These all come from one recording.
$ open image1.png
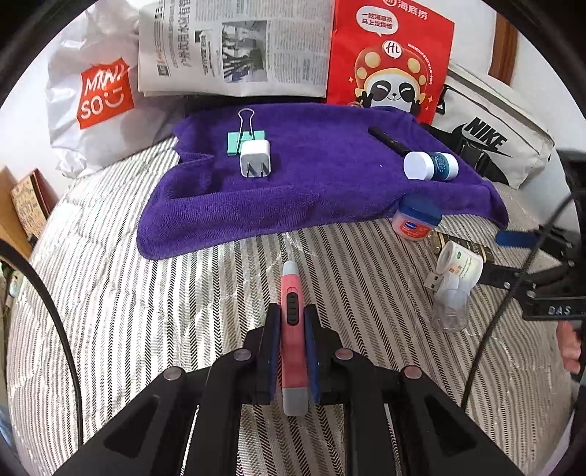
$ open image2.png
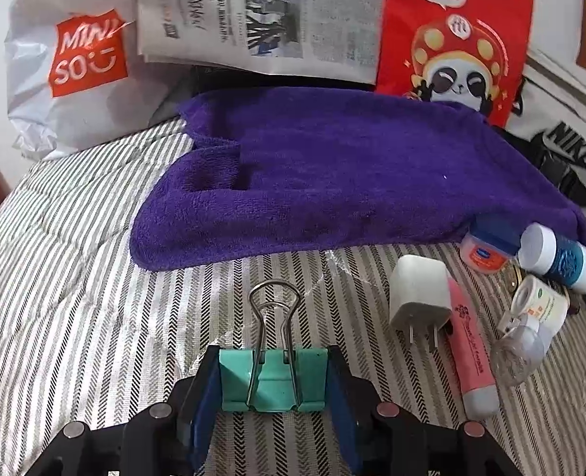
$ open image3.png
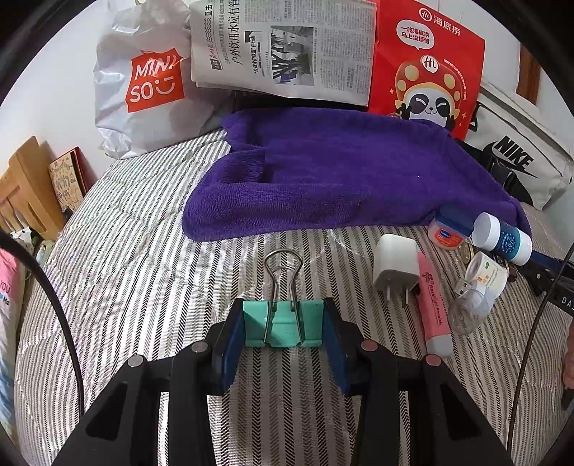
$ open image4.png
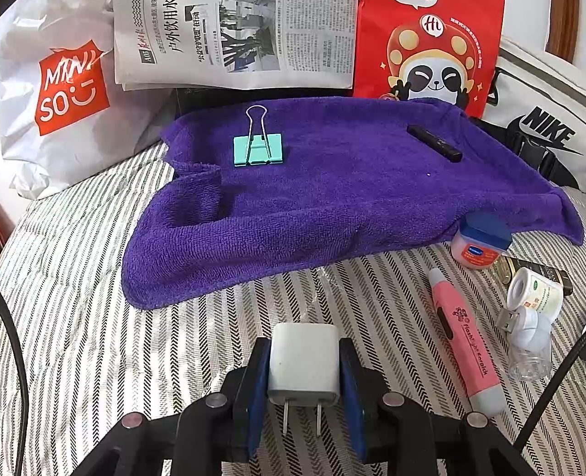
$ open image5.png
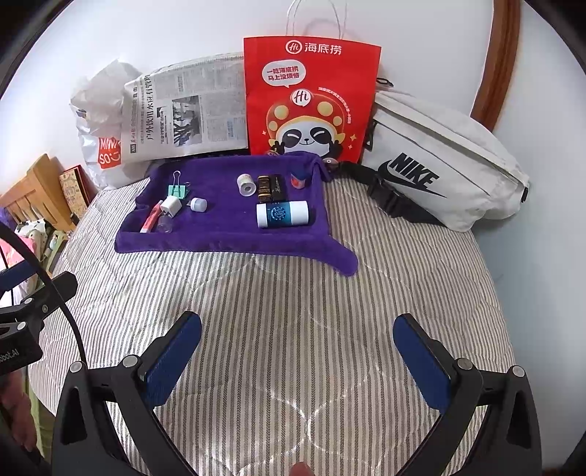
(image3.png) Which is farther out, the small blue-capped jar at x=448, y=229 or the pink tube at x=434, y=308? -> the small blue-capped jar
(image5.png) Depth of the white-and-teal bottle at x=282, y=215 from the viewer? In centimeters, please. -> approx. 31.8 centimetres
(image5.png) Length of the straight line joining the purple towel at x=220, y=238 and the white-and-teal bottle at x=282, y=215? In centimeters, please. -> approx. 9.3 centimetres
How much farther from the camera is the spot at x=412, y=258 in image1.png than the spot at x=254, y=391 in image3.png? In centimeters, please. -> 6.0 centimetres
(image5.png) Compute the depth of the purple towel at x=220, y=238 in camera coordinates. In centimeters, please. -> approx. 28.6 centimetres
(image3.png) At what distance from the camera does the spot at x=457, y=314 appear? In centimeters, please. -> approx. 11.5 centimetres
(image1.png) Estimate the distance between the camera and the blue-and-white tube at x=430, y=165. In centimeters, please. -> approx. 18.8 centimetres
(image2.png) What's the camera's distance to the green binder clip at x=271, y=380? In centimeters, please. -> approx. 10.1 centimetres
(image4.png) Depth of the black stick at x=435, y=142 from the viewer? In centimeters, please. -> approx. 26.9 centimetres
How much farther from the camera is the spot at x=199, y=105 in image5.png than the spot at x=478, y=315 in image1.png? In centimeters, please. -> 21.4 centimetres
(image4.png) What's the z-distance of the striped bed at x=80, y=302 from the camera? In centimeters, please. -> approx. 14.1 centimetres
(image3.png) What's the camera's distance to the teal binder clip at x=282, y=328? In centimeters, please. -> approx. 10.7 centimetres
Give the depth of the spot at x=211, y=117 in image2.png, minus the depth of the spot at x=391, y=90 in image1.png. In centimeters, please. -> -3.5 centimetres
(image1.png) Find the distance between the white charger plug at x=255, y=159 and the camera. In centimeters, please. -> approx. 18.5 centimetres
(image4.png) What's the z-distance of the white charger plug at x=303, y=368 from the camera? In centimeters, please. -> approx. 9.0 centimetres
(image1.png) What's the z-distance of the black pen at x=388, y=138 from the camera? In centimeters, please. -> approx. 26.0 centimetres
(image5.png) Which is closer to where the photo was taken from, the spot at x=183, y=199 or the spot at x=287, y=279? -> the spot at x=287, y=279
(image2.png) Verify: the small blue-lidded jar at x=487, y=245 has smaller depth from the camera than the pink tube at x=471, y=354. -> no
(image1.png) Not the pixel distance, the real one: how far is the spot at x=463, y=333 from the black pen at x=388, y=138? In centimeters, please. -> approx. 25.9 centimetres
